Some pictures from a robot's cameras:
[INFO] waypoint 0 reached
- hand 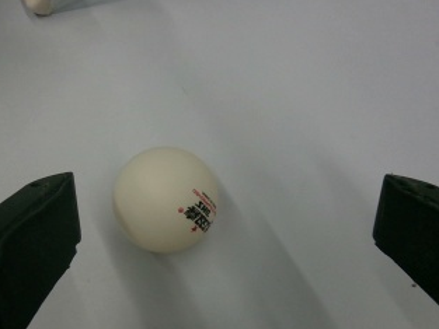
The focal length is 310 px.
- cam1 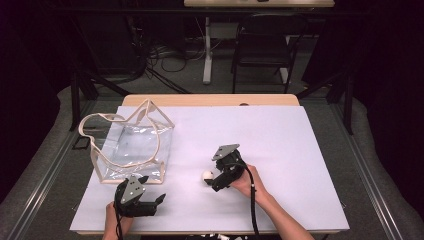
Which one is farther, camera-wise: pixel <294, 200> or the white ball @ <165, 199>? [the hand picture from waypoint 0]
pixel <294, 200>
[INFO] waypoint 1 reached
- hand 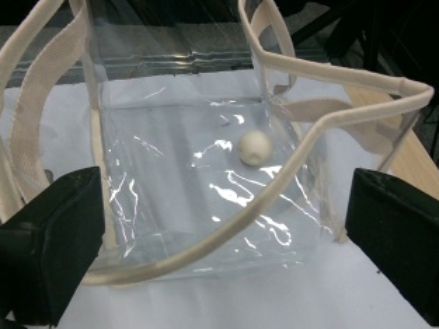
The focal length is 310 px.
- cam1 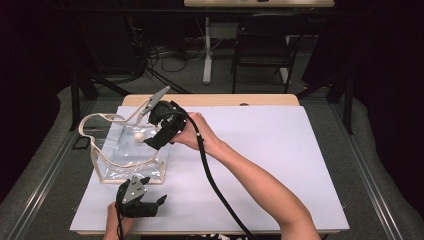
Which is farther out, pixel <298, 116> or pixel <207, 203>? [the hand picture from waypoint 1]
pixel <207, 203>
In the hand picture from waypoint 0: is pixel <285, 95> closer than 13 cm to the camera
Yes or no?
no
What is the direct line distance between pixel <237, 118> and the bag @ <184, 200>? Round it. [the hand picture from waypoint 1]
approx. 13 cm
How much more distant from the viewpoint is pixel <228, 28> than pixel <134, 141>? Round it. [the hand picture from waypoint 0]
approx. 4 cm
